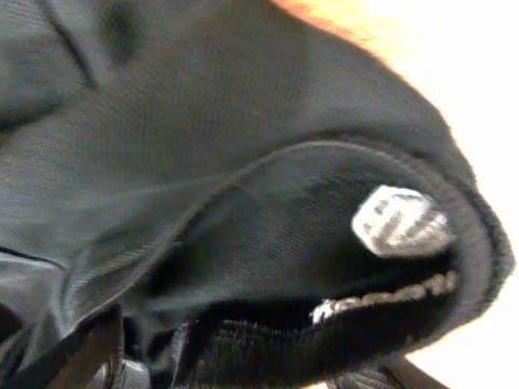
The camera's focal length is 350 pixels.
Work out where to send the fingers, relative to themselves, to reach the black fabric near (149,169).
A: left by 0.6 inches, up by 1.9 inches, back by 0.3 inches B: left by 0.6 inches, down by 1.9 inches, back by 0.3 inches

A

